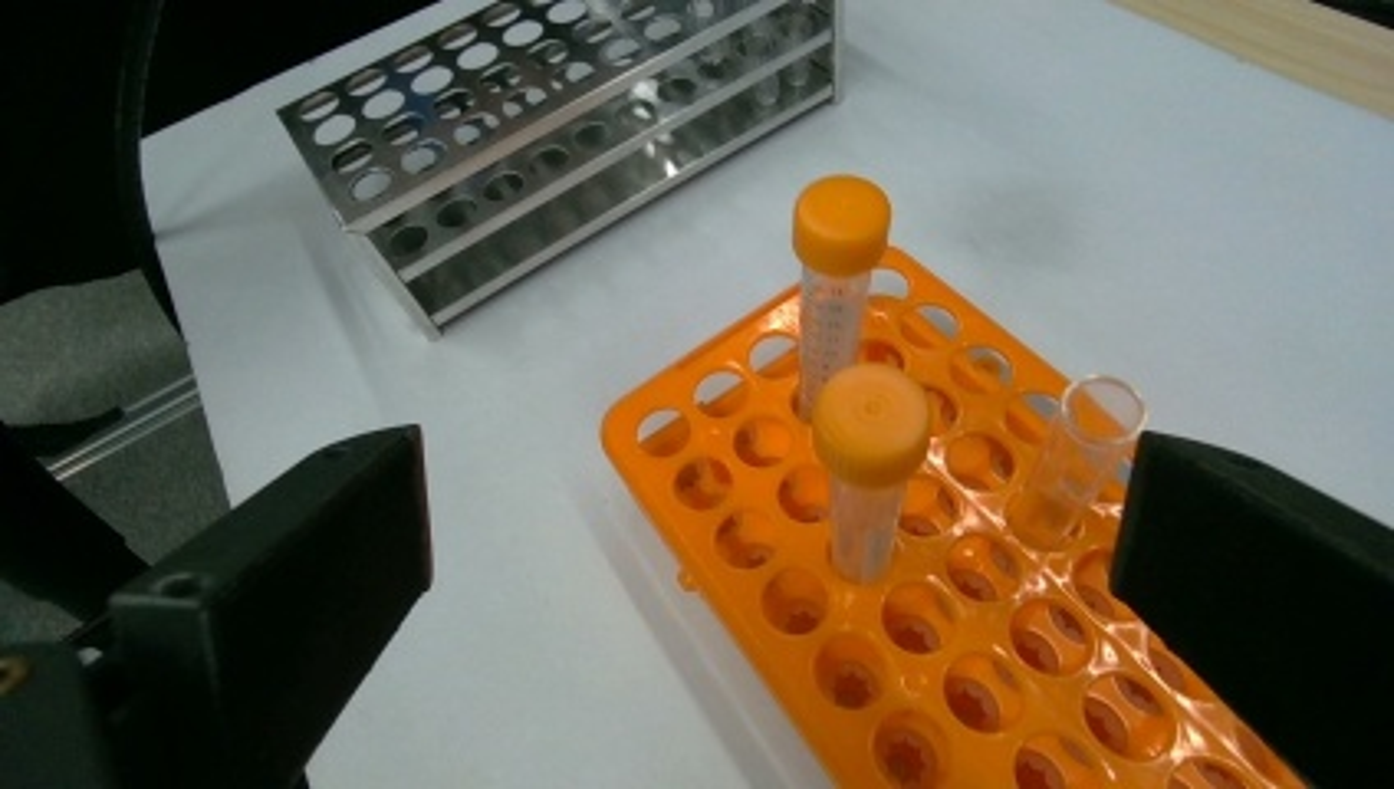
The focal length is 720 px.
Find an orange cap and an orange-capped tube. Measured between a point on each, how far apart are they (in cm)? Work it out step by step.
Orange cap: at (843, 205), depth ≈ 15.2 cm
Orange-capped tube: at (872, 406), depth ≈ 12.5 cm
Offset in the image plane ≈ 4.2 cm
Depth offset = 15.2 − 12.5 = 2.7 cm
Distance = √(offset in the image plane² + depth offset²) = √(4.2² + 2.7²) = 5.0 cm
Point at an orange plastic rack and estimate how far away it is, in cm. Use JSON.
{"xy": [964, 675], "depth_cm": 17.6}
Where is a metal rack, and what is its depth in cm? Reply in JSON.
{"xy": [534, 123], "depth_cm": 28.5}
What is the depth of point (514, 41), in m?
0.322
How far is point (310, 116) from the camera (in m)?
0.321
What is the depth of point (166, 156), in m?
0.443
